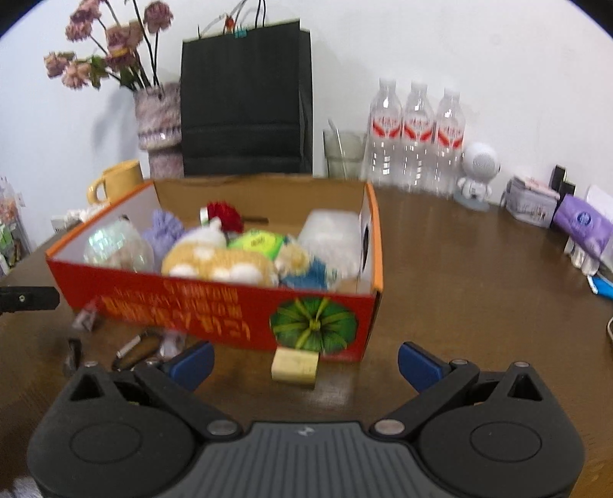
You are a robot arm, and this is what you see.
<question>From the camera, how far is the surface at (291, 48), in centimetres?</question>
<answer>36.4</answer>
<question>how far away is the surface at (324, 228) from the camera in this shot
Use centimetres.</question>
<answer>29.5</answer>
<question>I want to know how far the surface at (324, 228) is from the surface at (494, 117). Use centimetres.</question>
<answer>49.0</answer>
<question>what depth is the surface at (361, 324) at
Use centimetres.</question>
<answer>18.0</answer>
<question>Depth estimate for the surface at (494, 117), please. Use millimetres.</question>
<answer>434</answer>
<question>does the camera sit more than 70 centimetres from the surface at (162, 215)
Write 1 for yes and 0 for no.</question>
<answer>0</answer>
